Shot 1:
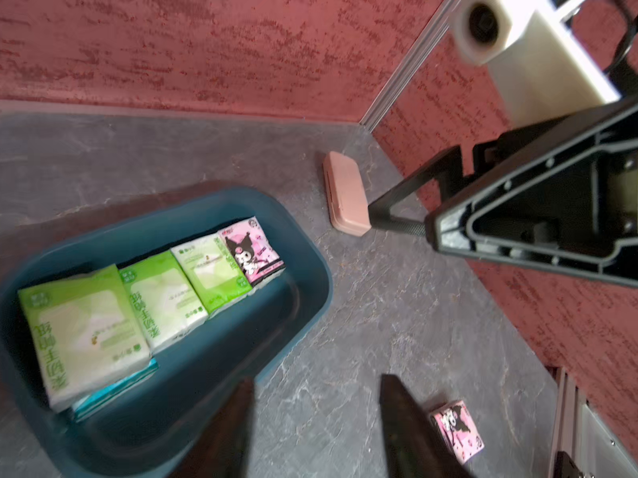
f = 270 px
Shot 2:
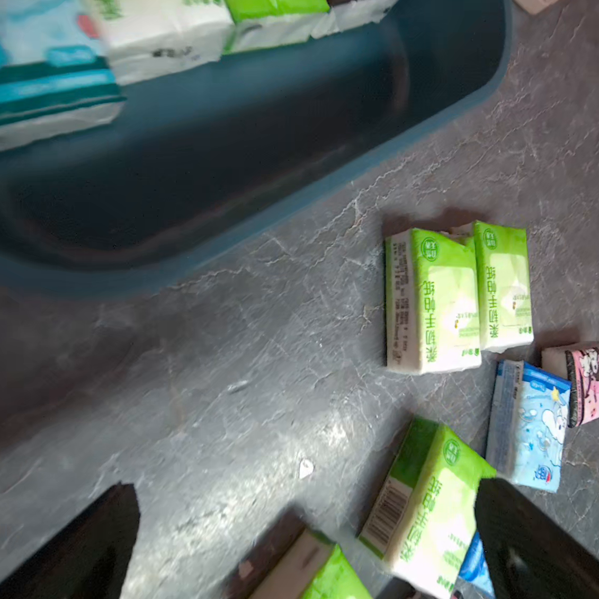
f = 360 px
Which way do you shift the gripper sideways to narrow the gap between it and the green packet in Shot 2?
right
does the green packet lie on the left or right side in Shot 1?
left
